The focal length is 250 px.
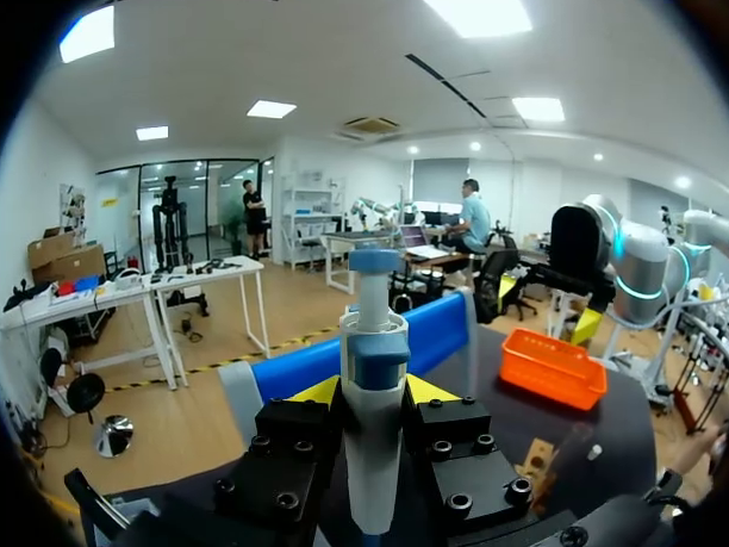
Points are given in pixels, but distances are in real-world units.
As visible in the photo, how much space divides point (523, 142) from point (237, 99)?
4.305 metres

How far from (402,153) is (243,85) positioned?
13.868 ft

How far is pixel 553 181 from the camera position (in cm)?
358.2

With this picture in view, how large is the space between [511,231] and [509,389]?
4.981 meters

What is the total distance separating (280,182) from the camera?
444.0 cm

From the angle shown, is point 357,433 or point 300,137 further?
point 300,137

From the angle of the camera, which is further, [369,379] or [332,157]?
[332,157]

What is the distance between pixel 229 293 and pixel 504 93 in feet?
13.948

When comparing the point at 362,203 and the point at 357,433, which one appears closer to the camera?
the point at 357,433

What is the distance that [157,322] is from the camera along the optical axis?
1.325m

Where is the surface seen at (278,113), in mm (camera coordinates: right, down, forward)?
(-1293, -2386, 3063)

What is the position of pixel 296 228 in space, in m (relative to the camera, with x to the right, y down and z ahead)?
(-1.229, -0.817, 4.385)

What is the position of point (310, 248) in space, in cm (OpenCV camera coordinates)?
(-97.0, -45.0, 445.5)

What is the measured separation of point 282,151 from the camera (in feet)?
13.636

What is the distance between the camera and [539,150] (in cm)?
326.3

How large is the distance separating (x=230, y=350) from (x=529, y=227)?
5.180 m

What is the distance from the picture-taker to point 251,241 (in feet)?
16.839

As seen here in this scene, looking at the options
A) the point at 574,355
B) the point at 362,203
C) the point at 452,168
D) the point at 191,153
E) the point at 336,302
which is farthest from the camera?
the point at 452,168

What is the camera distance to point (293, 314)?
2669 millimetres

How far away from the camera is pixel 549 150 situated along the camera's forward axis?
10.141 feet

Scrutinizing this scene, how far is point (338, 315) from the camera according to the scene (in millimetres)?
2686

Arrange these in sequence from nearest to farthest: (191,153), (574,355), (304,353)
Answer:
(304,353) < (574,355) < (191,153)

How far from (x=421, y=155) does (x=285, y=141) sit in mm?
3201
